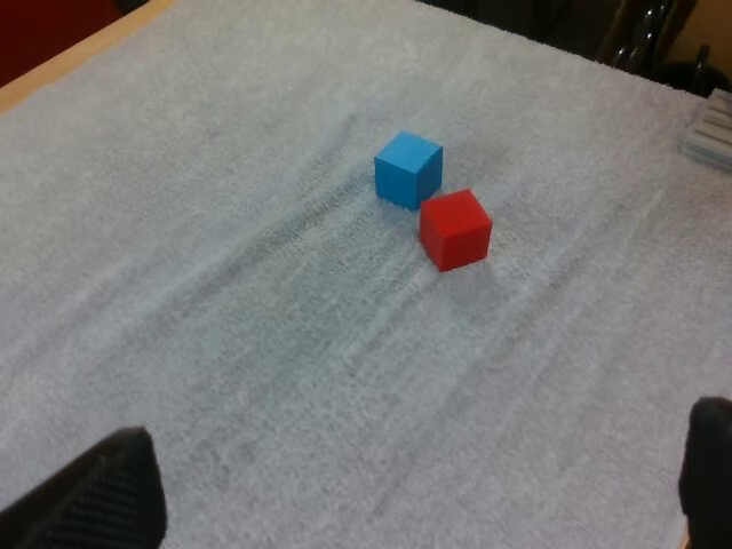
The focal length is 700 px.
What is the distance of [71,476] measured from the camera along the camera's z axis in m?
0.08

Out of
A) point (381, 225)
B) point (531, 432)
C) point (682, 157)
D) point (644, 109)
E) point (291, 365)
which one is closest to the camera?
point (531, 432)

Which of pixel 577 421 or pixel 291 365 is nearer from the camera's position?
pixel 577 421

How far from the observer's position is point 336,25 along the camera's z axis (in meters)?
0.73

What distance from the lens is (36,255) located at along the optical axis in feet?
1.74

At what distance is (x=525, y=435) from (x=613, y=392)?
0.06 meters

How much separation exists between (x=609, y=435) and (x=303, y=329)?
20.6cm

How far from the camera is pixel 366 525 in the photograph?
15.19 inches

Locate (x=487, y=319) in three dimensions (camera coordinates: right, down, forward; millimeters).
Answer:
(73, 22, 474)

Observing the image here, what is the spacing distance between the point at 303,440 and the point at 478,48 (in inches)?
17.72

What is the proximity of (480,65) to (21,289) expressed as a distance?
44.7 cm

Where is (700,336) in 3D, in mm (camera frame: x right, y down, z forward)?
(209, 33, 458)

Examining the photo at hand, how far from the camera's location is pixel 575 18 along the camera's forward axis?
1670 millimetres

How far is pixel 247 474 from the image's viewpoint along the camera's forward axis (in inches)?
16.07

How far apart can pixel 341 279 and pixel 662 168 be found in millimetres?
279

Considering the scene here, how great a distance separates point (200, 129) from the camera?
0.62 meters

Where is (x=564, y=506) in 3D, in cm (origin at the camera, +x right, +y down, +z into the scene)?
(10.2, 12.1, 38.9)

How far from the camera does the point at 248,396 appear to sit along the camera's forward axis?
44.2 centimetres

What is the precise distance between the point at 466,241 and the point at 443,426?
135 mm

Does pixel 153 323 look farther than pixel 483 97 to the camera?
No

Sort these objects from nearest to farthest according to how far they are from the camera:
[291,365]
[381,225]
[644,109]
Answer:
[291,365] → [381,225] → [644,109]

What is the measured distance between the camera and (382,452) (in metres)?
0.41

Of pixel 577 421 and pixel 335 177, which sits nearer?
pixel 577 421
